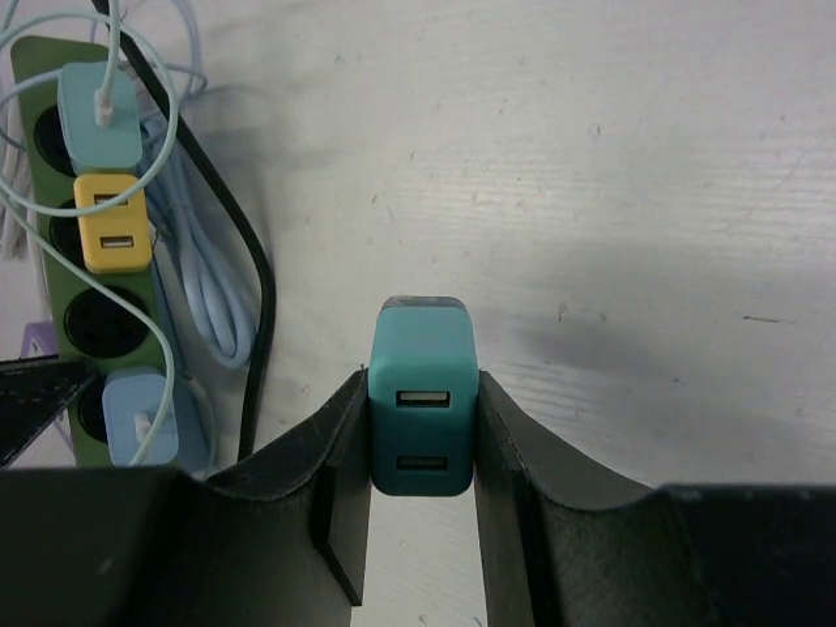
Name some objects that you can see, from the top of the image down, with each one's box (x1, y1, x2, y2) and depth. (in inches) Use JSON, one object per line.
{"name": "black cable", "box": [91, 0, 277, 461], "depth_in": 11.1}
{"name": "green power strip", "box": [10, 37, 165, 466], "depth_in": 9.6}
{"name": "light blue charger", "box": [57, 61, 142, 175], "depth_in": 8.6}
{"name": "coiled light blue cable", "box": [140, 115, 256, 368], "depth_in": 10.5}
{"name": "yellow usb charger", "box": [73, 174, 153, 274], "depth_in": 8.9}
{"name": "light blue charger", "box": [102, 367, 179, 466], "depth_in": 9.5}

